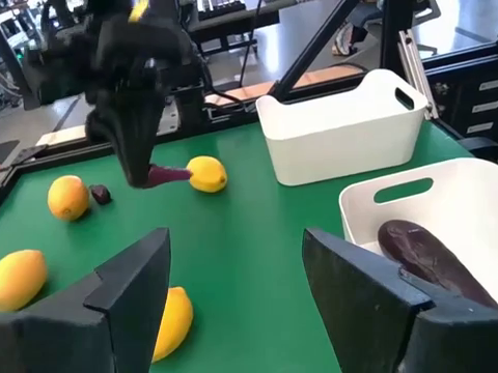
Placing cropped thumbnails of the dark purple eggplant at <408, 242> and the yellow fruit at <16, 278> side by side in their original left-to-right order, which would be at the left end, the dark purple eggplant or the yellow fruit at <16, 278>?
the yellow fruit
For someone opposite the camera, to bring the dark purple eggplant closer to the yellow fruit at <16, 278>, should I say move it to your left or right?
right
